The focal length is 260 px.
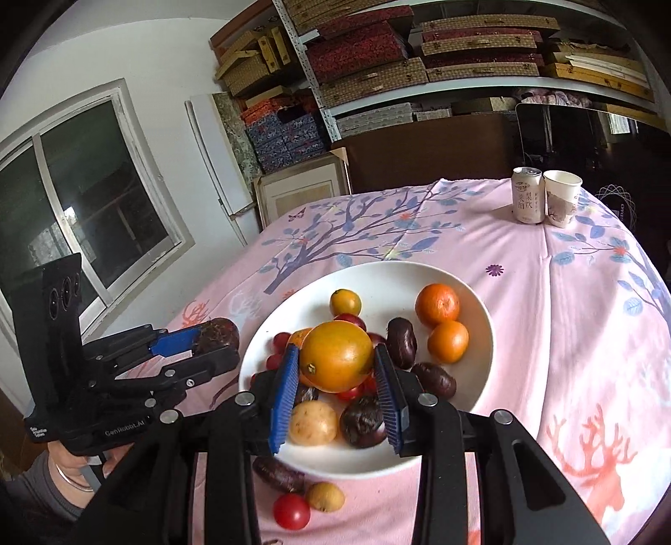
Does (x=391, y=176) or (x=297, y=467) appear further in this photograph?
(x=391, y=176)

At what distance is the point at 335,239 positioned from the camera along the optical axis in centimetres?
51.4

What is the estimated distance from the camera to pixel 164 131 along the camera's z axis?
1.007m

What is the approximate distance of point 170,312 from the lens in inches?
45.33

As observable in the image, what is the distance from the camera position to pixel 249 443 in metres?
0.064

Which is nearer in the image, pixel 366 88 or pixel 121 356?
pixel 121 356

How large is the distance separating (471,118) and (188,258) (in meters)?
1.574

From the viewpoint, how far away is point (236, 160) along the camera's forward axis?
56.26 inches

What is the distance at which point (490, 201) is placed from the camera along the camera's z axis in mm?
442

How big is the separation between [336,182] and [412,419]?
1.327 metres

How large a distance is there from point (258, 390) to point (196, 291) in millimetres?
1435

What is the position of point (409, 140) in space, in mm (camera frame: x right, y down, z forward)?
(335, -681, 1035)

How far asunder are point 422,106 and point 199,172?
4.208 ft

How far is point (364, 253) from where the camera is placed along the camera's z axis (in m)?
0.443

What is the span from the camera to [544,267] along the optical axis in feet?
0.860

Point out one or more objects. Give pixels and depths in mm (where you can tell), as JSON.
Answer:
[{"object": "small yellowish fruit", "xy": [325, 497], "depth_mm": 140}, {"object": "orange-yellow tomato", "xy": [338, 356], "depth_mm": 112}, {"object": "pink tablecloth", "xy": [566, 336]}, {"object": "paper cup", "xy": [562, 196]}, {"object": "red tomato", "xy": [292, 512]}, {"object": "can", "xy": [527, 194], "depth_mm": 320}]

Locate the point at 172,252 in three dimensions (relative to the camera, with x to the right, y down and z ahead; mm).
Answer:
(-935, -192, 1236)

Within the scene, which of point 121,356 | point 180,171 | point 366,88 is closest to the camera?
point 121,356
